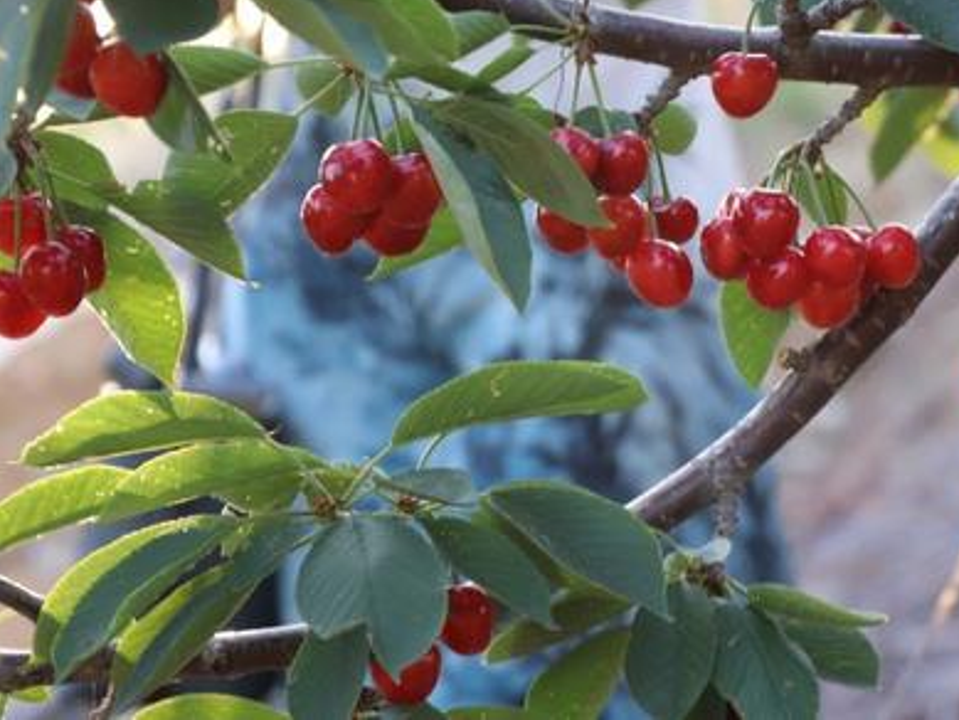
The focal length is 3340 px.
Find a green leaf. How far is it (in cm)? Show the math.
Location: (518, 395)
Endpoints: (398, 420), (637, 380)
Span in the image = √((637 − 398)² + (420 − 380)²) = 242 px
True span ≈ 8.2 cm
Depth = focal length × true span / span in the image = 3340 × 8.2 / 242 = 113.2 cm
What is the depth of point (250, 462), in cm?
111.0
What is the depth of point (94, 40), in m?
1.005
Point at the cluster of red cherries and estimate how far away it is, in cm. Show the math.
Location: (38, 267)
Endpoints: (20, 339), (48, 203)
Span in the image = √((48 − 20)² + (339 − 203)²) = 139 px
True span ≈ 4.6 cm
Depth = focal length × true span / span in the image = 3340 × 4.6 / 139 = 110.5 cm
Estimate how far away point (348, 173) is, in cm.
108.3
